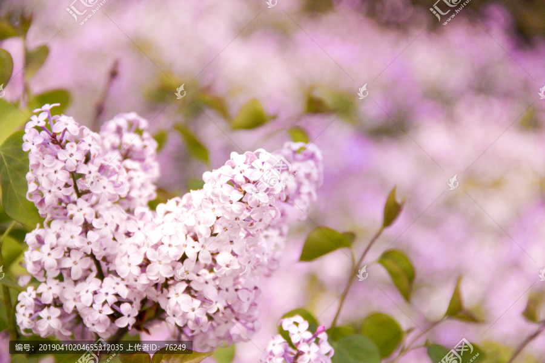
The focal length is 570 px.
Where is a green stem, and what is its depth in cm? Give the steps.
Position in the image: (354, 274)
Edge pixels: (331, 327), (381, 227)
Span in pixels = sqrt((381 - 331)**2 + (327 - 227)**2) = 112 px
Real span ~ 7.1 cm
Depth = focal length * real span / span in pixels = 570 * 7.1 / 112 = 36.1 cm
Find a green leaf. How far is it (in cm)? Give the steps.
Position in the image: (399, 270)
Edge pixels: (389, 250), (410, 297)
Span in pixels = sqrt((410 - 389)**2 + (297 - 250)**2) = 51 px
Real span ~ 3.3 cm
Depth = focal length * real span / span in pixels = 570 * 3.3 / 51 = 36.9 cm
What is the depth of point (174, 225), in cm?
30.0
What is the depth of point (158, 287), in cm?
30.0
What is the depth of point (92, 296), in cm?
29.0
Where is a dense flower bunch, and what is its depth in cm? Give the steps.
Position in the image: (152, 245)
Edge pixels: (26, 238), (304, 216)
Span in pixels = sqrt((304 - 26)**2 + (238 - 216)**2) = 279 px
Real span ~ 14.7 cm
Depth = focal length * real span / span in pixels = 570 * 14.7 / 279 = 30.0 cm
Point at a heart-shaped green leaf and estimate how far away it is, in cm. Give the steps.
Position in the image: (323, 243)
Edge pixels: (301, 252), (349, 235)
Span in pixels = sqrt((349 - 301)**2 + (252 - 235)**2) = 51 px
Real span ~ 3.2 cm
Depth = focal length * real span / span in pixels = 570 * 3.2 / 51 = 35.8 cm
